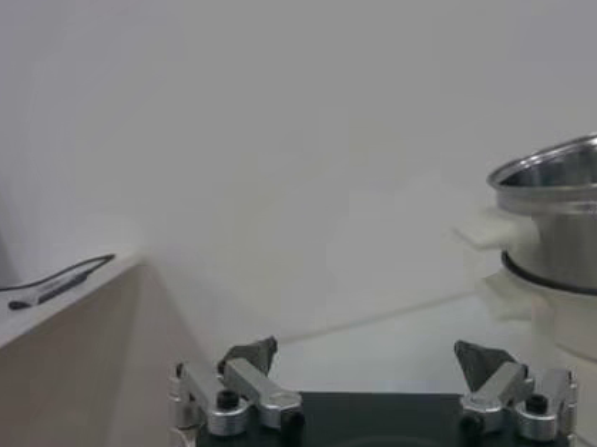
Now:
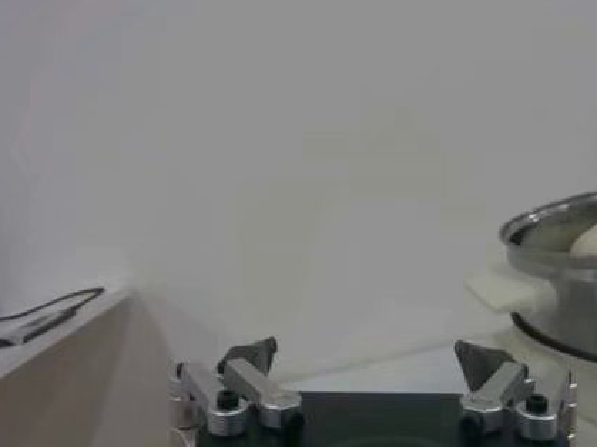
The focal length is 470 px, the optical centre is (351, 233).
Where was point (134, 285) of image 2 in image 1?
[143, 251]
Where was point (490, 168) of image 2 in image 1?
[491, 120]
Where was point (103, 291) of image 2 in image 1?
[112, 257]
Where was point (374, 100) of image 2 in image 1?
[370, 55]
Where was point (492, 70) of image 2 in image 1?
[490, 18]
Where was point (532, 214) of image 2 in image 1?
[523, 160]
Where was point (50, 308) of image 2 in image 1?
[65, 275]
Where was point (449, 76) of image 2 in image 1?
[446, 26]
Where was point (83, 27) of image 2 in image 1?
out of view
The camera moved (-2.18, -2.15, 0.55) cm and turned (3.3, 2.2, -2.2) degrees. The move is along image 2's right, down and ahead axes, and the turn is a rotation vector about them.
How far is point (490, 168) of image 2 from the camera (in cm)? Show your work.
Match in image 1: (491, 120)
Lens distortion: small
Without the rotation = (491, 120) rotated by (-3.3, -2.2, 2.2) degrees = (474, 154)
Disparity in x = 474 - 490 = -16 px
Pixels from centre = 474 - 351 = 123 px
Depth = (focal length * move right - pixels from centre * move ahead) / disparity = (470 * (-2.18) - 123 * 0.55) / (-16) = (-1024.6 - 67.65) / (-16) = -1092.25 / (-16) = 68.3 cm
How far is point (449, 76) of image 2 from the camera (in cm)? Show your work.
Match in image 1: (446, 26)
Lens distortion: small
Without the rotation = (446, 26) rotated by (-3.3, -2.2, 2.2) degrees = (433, 62)
Disparity in x = 433 - 449 = -16 px
Pixels from centre = 433 - 351 = 82 px
Depth = (focal length * move right - pixels from centre * move ahead) / disparity = (470 * (-2.18) - 82 * 0.55) / (-16) = (-1024.6 - 45.1) / (-16) = -1069.7 / (-16) = 66.9 cm
